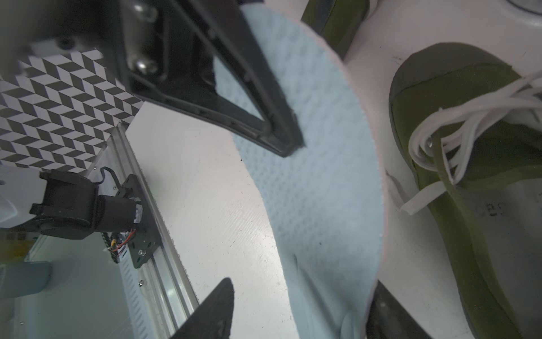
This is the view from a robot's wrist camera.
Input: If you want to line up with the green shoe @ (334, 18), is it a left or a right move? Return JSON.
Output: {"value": "right"}
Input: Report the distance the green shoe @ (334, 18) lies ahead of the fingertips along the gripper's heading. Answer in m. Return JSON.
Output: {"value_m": 0.215}
